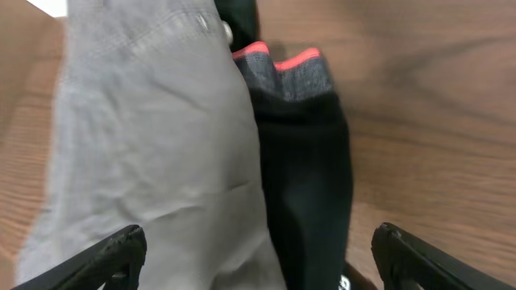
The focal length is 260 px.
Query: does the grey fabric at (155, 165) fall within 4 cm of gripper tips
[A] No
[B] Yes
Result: [A]
